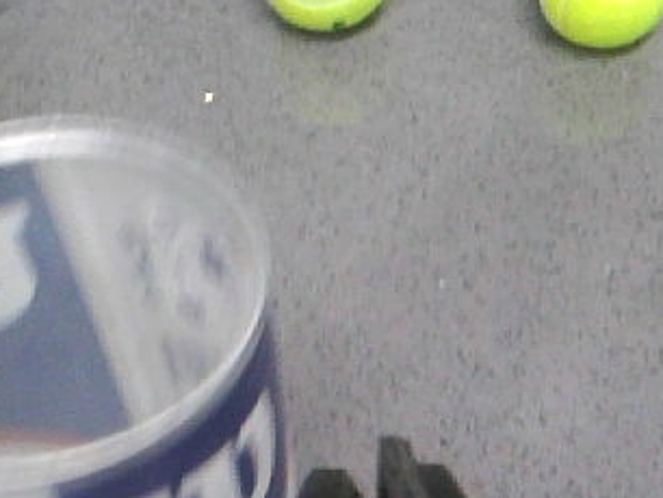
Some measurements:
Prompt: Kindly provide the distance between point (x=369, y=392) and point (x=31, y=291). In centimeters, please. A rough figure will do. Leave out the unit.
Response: 21

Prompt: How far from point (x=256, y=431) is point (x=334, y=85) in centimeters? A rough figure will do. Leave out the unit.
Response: 36

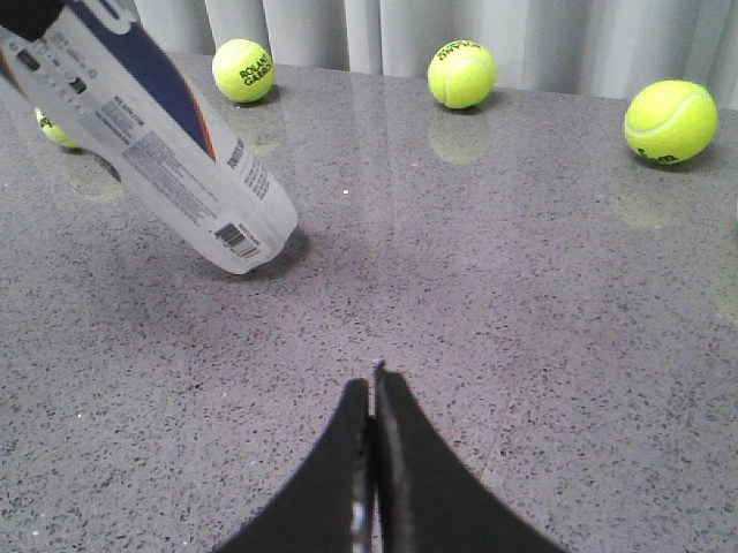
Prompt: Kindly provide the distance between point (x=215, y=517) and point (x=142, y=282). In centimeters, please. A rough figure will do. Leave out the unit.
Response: 20

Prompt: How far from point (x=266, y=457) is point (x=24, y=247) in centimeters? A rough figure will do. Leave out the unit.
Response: 30

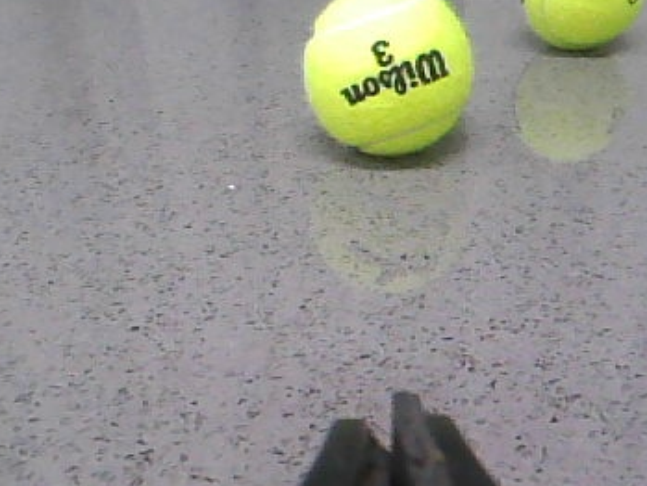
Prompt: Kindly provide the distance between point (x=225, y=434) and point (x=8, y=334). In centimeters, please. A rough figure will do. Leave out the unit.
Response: 8

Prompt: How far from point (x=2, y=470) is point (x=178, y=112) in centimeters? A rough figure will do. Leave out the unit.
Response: 25

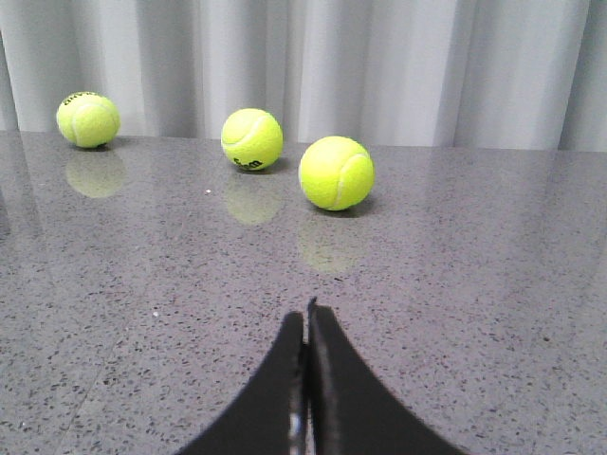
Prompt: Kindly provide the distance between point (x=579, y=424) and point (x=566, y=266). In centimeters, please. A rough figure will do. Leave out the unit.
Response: 16

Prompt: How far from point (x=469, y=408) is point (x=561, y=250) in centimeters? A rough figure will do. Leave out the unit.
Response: 21

